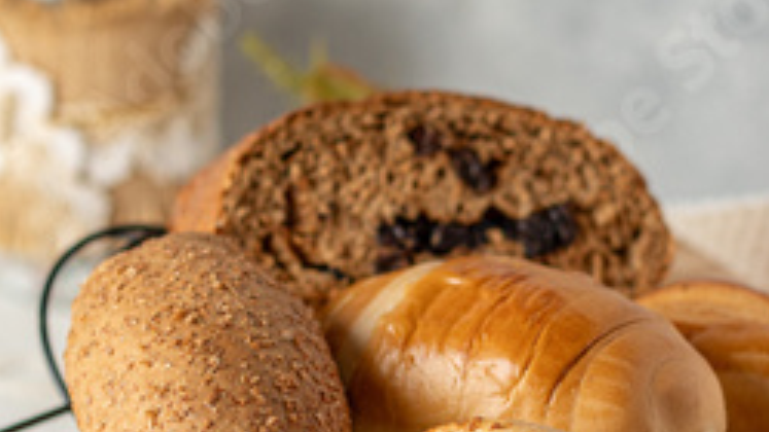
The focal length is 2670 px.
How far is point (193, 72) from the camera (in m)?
0.933
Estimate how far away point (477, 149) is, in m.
0.725
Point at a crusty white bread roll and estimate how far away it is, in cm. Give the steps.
Position in the image: (523, 362)
Opposite edges: (325, 325), (724, 405)
Size in pixels = sqrt((724 - 325)^2 + (405 - 325)^2) = 407 px
Actual size ≈ 9.8 cm
Distance from the camera = focal length * actual size / size in pixels = 2670 * 9.8 / 407 = 64.3 cm
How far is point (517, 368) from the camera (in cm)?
63.9
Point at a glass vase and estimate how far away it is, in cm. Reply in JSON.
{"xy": [84, 1], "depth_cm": 91.8}
